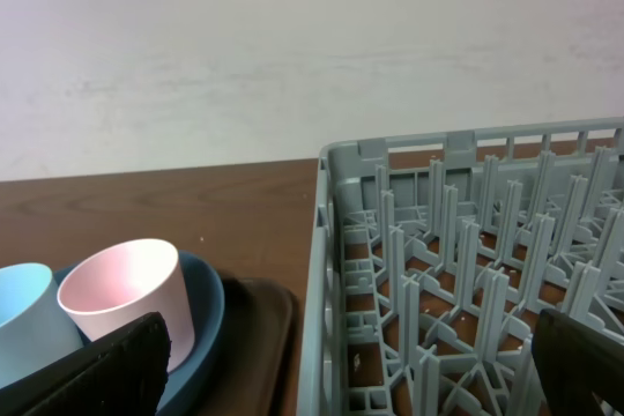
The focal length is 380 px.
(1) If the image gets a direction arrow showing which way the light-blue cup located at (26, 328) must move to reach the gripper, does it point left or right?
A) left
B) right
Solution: B
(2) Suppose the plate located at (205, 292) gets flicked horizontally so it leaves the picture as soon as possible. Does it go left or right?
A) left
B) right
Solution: A
